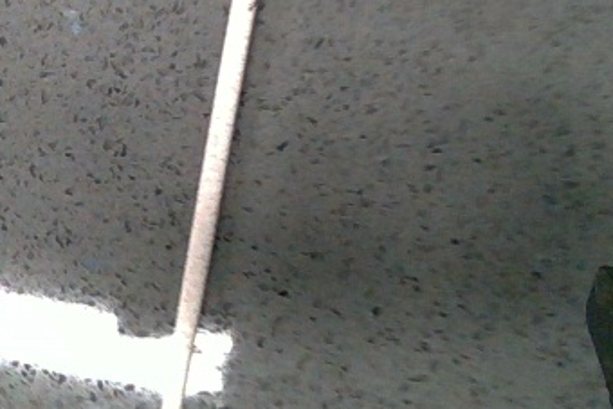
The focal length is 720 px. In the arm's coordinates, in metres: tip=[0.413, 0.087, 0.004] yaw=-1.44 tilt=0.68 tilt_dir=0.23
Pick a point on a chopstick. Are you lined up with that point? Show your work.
Chopstick: at (215, 190)
Going straight down, the gripper lands at: (272, 259)
Error right in the image ≈ -0.017 m
Error up in the image ≈ 0.018 m
Image right, in the arm's axes = (cos(yaw), sin(yaw)) = (cos(-1.44), sin(-1.44)) = (0.130, -0.991)
Image up, in the arm's axes = (-sin(yaw), cos(yaw)) = (0.991, 0.130)
Move = error right * image right + error up * image up = -0.017 * (0.130, -0.991) + 0.018 * (0.991, 0.130) = (0.016, 0.019) m
Target = tip + move = (0.413, 0.087) + (0.016, 0.019) = (0.429, 0.106) m
Distance to move = sqrt(0.016^2 + 0.019^2) = 0.025 m
Lined up (within 0.02 m)? 0.025 >= 0.02, so no
